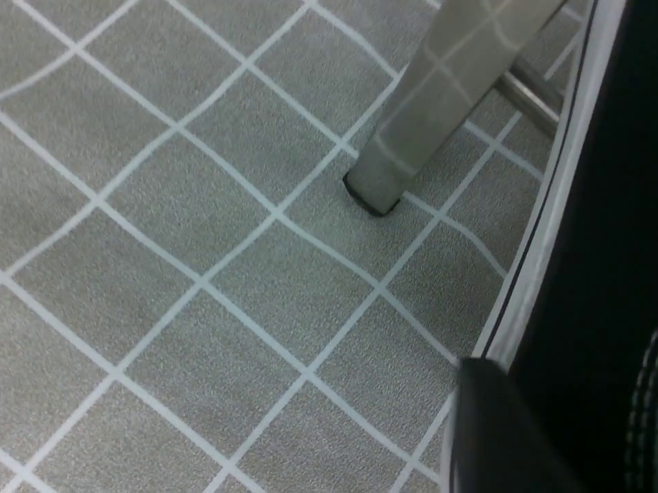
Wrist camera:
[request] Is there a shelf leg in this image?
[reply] Yes
